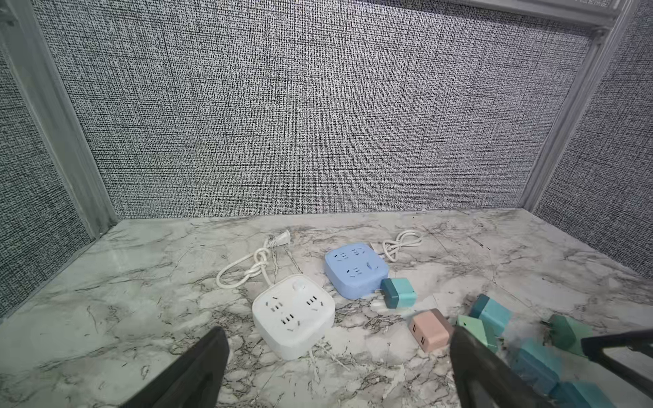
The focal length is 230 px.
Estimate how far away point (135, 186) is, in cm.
53.7
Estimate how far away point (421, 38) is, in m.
0.515
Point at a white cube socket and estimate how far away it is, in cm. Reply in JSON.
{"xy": [293, 310], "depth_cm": 31.4}
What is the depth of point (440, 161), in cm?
66.5
